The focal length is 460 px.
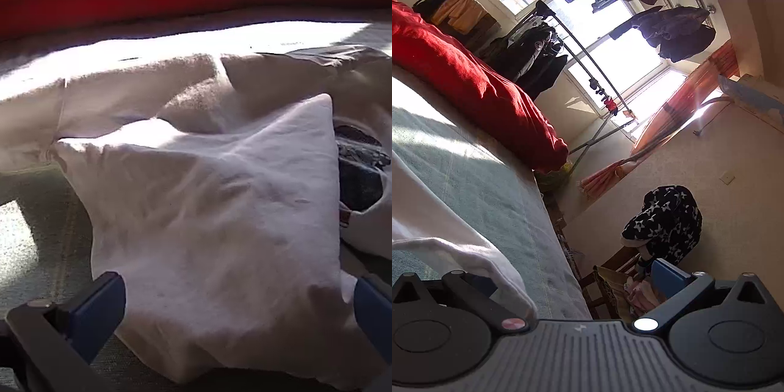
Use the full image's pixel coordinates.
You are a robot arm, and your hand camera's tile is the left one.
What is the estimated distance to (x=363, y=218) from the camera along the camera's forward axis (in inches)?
9.19

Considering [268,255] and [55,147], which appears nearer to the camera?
[268,255]

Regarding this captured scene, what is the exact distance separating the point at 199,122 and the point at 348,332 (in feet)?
0.805

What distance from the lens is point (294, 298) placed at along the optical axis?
6.37 inches

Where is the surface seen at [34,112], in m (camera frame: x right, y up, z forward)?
(-0.130, 0.065, 0.344)

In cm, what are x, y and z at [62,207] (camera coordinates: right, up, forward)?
(-9.4, -0.9, 31.3)

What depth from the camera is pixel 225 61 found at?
403 millimetres

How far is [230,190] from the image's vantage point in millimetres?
226

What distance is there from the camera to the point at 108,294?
13.0cm

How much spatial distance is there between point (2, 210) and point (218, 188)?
17.4cm

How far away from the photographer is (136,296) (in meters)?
0.210

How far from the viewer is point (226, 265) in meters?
0.193

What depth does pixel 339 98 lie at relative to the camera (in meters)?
0.397

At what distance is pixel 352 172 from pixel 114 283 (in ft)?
0.591

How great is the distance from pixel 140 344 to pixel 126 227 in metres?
0.083

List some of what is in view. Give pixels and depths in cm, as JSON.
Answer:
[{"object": "white long-sleeved garment", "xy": [221, 200], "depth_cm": 22.5}]

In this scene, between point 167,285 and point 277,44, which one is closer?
point 167,285

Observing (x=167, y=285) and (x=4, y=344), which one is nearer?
(x=4, y=344)
